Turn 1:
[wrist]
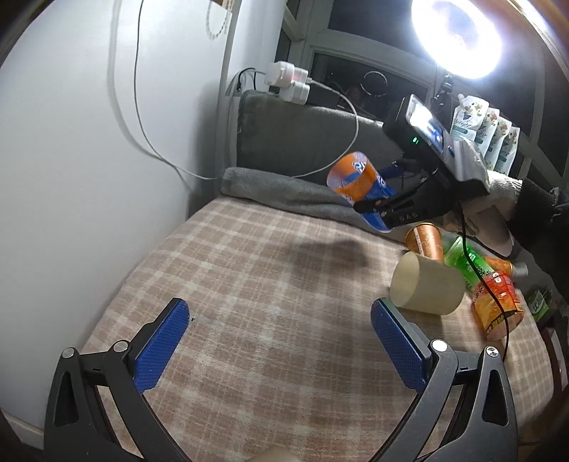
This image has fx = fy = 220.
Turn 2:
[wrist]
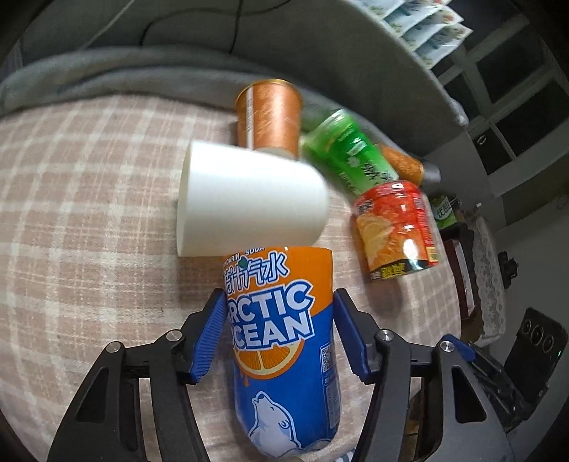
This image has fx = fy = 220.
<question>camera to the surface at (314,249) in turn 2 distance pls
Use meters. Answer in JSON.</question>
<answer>{"estimate_m": 0.097}</answer>
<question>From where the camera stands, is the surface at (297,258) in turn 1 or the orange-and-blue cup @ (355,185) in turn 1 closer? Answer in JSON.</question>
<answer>{"estimate": "orange-and-blue cup @ (355,185) in turn 1"}</answer>
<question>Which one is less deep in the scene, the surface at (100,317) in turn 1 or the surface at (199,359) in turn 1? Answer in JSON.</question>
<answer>{"estimate": "surface at (199,359) in turn 1"}</answer>
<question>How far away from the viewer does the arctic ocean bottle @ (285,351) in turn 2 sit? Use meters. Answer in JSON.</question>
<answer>{"estimate_m": 0.085}</answer>
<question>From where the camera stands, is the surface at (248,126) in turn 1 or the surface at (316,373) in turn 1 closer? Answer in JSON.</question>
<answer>{"estimate": "surface at (316,373) in turn 1"}</answer>
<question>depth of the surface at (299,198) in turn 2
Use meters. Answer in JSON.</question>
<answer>{"estimate_m": 0.131}</answer>
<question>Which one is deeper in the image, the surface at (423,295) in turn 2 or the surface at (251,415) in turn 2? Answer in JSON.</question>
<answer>{"estimate": "surface at (423,295) in turn 2"}</answer>
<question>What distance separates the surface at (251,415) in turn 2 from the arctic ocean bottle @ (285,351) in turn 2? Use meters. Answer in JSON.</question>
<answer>{"estimate_m": 0.043}</answer>
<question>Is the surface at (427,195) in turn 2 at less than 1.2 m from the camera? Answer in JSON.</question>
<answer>{"estimate": true}</answer>
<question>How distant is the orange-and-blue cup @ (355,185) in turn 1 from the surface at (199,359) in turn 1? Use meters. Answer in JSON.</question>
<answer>{"estimate_m": 0.251}</answer>
